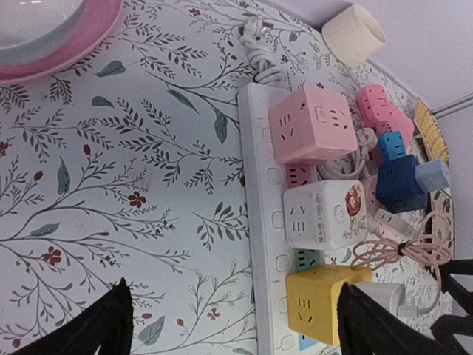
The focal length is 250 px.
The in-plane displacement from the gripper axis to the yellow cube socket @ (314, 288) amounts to 3 in to the right and 3 in down.
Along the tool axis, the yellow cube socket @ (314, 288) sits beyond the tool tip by 3 in.
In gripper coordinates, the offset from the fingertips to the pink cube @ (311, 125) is 2 in to the right, 2 in up and 5 in forward.
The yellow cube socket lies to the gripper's right.
